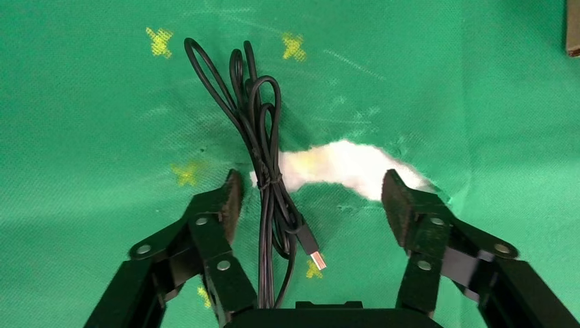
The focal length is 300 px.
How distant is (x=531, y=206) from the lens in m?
0.185

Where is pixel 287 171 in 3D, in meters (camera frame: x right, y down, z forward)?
(-0.002, 0.002, 0.165)

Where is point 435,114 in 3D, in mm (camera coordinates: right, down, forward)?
(82, -30, 169)

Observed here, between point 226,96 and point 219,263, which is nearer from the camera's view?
point 219,263

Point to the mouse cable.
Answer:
(262, 151)

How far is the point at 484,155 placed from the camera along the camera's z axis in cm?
17.6

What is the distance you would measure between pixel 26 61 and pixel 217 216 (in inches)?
5.02

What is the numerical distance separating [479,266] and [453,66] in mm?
117

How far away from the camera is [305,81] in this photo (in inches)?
6.28

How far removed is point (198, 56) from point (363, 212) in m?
0.124

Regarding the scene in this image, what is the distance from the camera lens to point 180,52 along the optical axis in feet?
0.499

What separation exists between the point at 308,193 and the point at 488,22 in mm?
140

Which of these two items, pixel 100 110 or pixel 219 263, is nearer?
pixel 219 263

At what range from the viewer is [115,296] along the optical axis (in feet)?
0.258

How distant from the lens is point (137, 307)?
77mm

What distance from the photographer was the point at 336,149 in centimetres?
16.6

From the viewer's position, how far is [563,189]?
7.30 inches
